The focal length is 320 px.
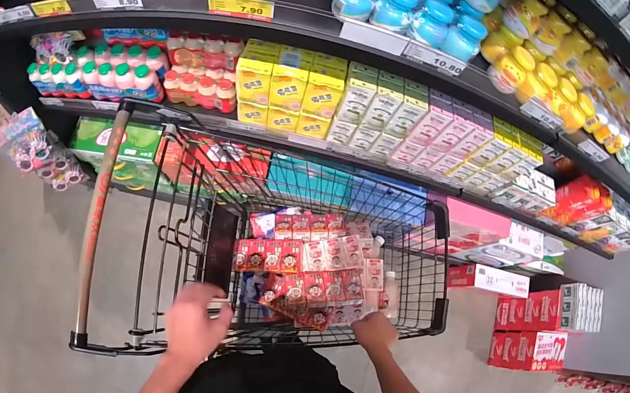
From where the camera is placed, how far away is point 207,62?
25.08 inches

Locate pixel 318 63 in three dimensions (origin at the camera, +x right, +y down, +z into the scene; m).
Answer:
(0.009, -0.247, 0.562)

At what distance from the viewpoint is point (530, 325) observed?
3.597ft

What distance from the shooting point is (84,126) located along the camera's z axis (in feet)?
2.747

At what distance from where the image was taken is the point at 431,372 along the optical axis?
1.230 metres

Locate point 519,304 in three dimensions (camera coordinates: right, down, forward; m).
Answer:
(0.973, 0.467, 1.230)

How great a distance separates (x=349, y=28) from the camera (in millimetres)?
397

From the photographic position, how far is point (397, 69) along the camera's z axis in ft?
1.479

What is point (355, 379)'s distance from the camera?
45.99 inches

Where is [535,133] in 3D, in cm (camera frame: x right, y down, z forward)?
(38.2, -12.0, 45.7)

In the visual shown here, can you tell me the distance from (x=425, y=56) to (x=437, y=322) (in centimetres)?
54.9

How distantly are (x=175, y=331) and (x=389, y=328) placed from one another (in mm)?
395

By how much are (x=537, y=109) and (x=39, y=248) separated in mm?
1738

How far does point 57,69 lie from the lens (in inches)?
21.89

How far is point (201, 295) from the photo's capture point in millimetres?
418
